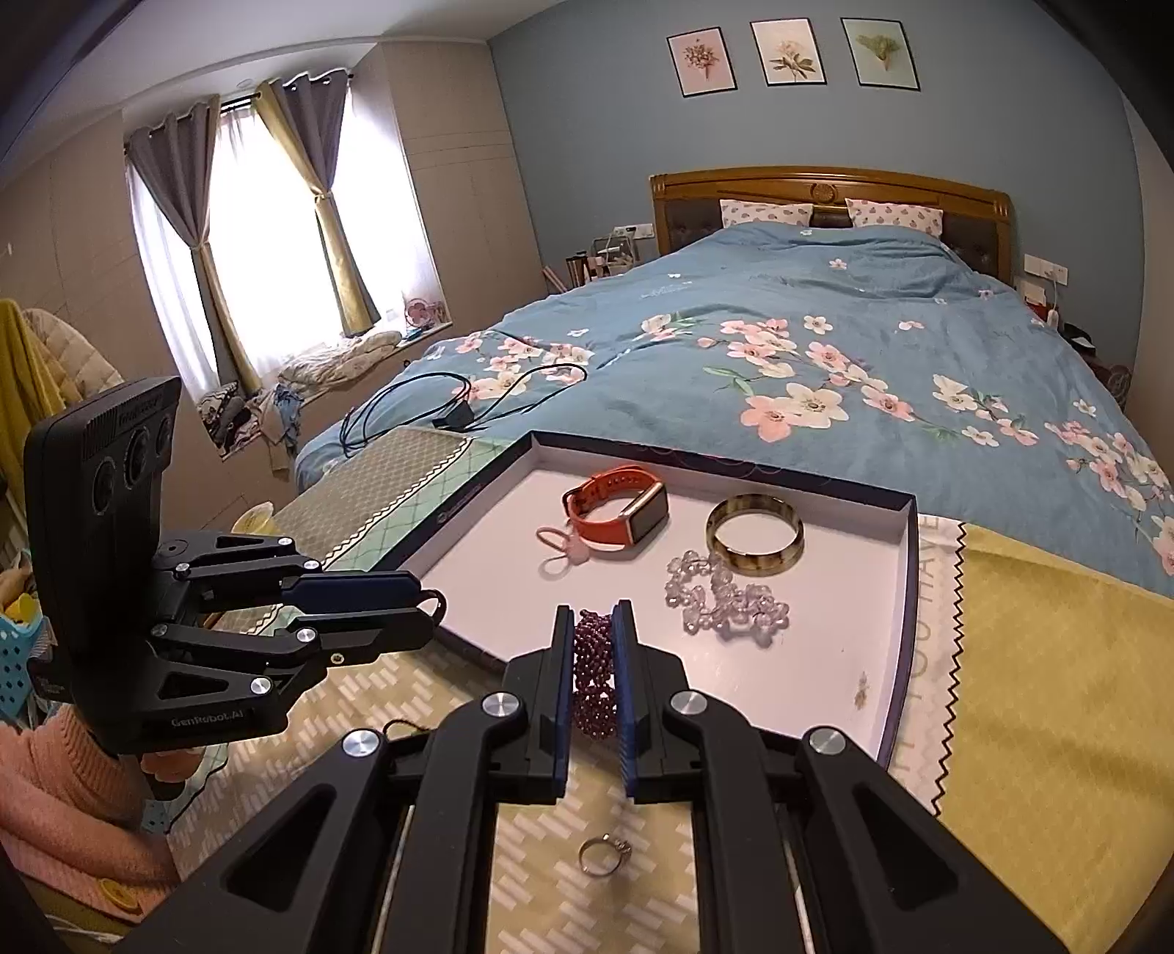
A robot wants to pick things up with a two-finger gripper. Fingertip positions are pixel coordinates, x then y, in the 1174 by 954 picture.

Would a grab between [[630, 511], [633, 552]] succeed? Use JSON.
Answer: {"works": true}

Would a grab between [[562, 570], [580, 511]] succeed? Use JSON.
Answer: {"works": false, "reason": "blocked"}

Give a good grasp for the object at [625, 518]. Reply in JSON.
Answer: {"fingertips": [[566, 562], [674, 500]]}

